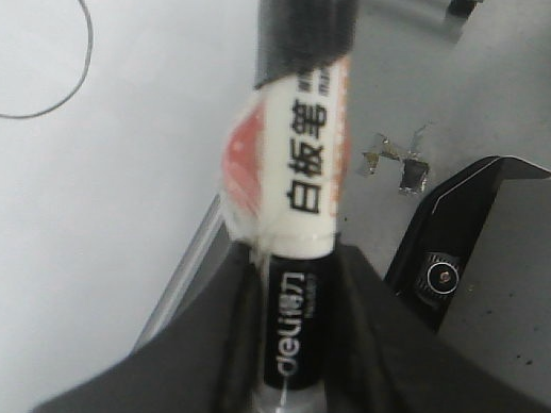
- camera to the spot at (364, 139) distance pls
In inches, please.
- ~43.6 inches
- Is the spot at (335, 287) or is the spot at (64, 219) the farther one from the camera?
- the spot at (64, 219)
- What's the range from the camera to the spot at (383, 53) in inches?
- ~45.7 inches
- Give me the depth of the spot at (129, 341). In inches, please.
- ~14.5 inches
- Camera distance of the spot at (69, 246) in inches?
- ~12.4 inches
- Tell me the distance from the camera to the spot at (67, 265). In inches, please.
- ~12.5 inches
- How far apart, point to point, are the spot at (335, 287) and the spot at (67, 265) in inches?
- ~9.7 inches
